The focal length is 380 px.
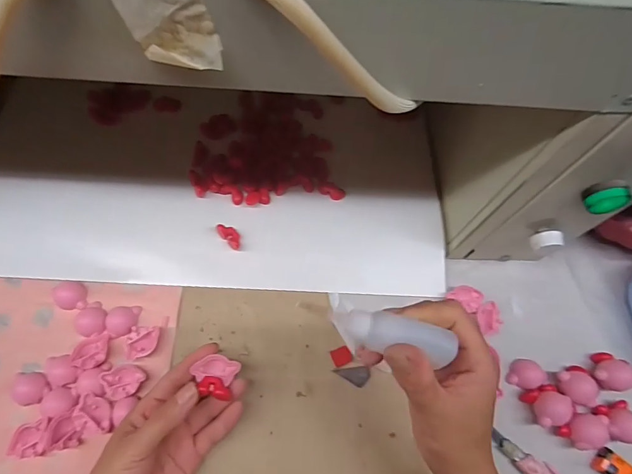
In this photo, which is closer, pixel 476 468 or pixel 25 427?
pixel 476 468

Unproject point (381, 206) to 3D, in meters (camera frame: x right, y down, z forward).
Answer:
(0.072, -0.033, 0.435)

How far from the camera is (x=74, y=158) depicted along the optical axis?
0.410 meters

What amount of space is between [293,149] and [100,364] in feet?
0.989

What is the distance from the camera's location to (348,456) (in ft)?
1.076

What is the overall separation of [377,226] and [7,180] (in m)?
0.401

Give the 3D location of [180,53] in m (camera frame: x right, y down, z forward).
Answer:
(-0.069, -0.093, 0.192)

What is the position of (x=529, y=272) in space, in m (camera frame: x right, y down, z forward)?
(0.235, 0.041, 0.437)

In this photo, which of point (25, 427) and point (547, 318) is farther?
point (547, 318)

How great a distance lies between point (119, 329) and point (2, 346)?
0.359 ft

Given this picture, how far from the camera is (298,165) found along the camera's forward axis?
0.441m

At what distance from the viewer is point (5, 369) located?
0.328 meters

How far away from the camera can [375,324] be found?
221mm

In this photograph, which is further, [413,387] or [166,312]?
[166,312]

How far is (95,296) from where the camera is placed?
364mm

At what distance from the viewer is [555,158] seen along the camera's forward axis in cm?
28.1

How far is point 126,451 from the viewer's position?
0.258 m

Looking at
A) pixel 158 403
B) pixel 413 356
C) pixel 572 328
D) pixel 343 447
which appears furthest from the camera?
pixel 572 328

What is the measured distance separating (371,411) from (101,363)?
252mm

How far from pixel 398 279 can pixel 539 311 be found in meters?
0.149

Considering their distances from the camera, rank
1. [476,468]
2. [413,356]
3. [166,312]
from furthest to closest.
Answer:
1. [166,312]
2. [476,468]
3. [413,356]

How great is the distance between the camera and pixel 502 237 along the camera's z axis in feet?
1.295

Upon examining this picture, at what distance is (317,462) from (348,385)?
0.071m
